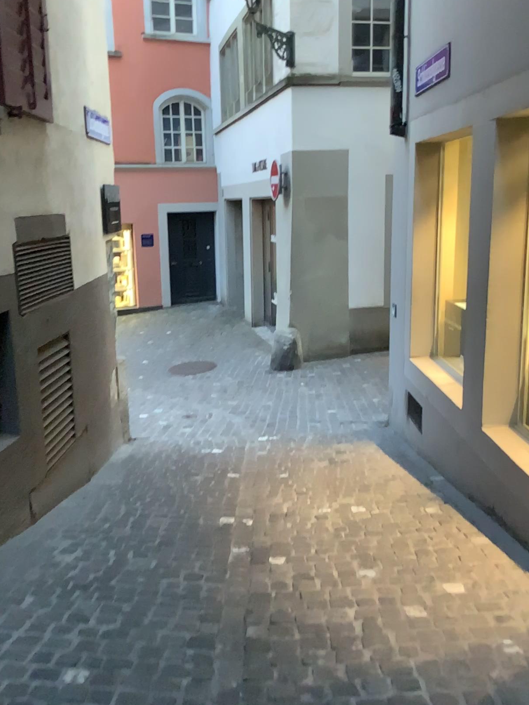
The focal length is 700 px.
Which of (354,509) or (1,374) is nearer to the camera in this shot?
(1,374)

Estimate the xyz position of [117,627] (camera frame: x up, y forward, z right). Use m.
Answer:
(-1.05, 2.70, -0.56)

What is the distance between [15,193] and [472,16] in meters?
2.76

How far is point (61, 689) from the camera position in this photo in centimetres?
227

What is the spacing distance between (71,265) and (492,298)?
2.64m

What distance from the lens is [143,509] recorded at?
4.19 m

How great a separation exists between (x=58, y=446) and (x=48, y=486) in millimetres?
285

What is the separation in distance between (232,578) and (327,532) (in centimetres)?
77

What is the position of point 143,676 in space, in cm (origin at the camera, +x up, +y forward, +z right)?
(-109, 238, -41)

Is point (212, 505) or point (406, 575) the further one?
point (212, 505)

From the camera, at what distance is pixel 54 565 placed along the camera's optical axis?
3271 mm

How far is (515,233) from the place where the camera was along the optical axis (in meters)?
3.89

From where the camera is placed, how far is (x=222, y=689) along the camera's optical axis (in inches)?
92.3

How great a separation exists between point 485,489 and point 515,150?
6.25 feet

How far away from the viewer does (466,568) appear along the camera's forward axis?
10.6ft

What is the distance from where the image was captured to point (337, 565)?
335 cm

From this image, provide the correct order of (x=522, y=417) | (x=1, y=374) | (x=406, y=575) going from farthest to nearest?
1. (x=522, y=417)
2. (x=1, y=374)
3. (x=406, y=575)

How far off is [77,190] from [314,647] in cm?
330

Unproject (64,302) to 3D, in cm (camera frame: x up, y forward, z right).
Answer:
(32, 444, -128)

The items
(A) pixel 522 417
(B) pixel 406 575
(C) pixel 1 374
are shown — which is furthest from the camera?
(A) pixel 522 417

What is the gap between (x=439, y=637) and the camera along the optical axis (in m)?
2.63

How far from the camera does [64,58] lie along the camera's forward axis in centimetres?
432
